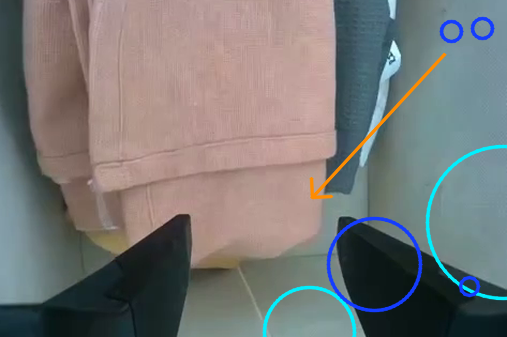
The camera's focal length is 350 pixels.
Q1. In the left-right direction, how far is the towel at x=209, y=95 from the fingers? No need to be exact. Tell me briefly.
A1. From here, 2 cm to the left.

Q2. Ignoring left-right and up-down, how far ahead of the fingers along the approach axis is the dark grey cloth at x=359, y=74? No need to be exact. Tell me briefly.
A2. That'd be 13 cm.

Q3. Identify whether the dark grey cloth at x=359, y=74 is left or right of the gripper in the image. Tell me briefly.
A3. Right, that's it.

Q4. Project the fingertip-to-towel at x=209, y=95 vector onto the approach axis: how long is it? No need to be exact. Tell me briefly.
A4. That'd be 10 cm.

